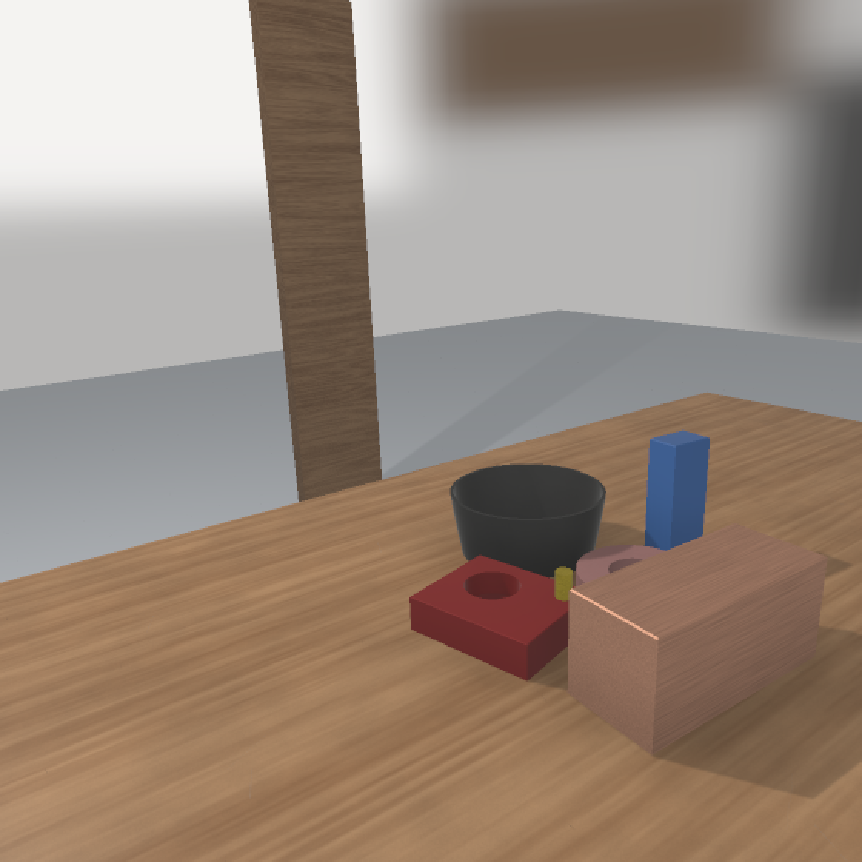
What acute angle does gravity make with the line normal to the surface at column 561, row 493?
81°.

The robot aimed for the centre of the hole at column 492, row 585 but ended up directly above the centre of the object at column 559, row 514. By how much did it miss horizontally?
9.3 centimetres.

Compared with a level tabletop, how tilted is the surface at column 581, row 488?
81°.

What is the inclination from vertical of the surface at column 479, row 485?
8°.

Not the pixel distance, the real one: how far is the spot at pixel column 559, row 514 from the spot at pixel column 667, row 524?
8.8 centimetres.

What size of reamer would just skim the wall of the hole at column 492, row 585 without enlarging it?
3.2 centimetres.

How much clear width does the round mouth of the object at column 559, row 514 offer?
9.8 centimetres.

